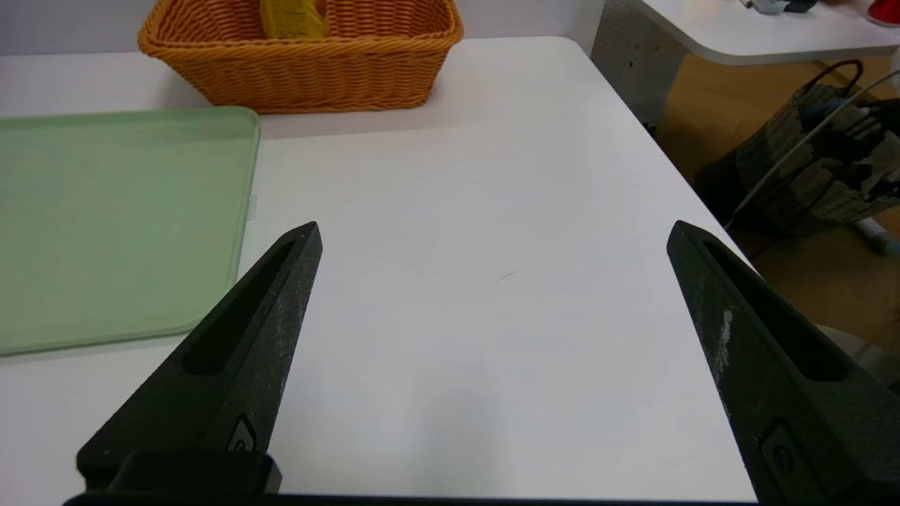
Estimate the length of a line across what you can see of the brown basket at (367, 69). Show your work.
Physical span ≈ 25.4 cm
Opposite edges: (152, 56), (445, 56)
Span in the image = 445 − 152 = 293 px
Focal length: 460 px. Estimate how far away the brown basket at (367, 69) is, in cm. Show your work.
Depth = focal length × physical span ÷ span in the image = 460 × 25.4 ÷ 293 = 39.9 cm
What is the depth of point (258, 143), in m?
0.438
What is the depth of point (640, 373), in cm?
30.0
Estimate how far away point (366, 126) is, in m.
0.471
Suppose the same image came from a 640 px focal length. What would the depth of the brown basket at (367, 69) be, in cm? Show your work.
Depth = focal length × physical span ÷ span in the image = 640 × 25.4 ÷ 293 = 55.5 cm
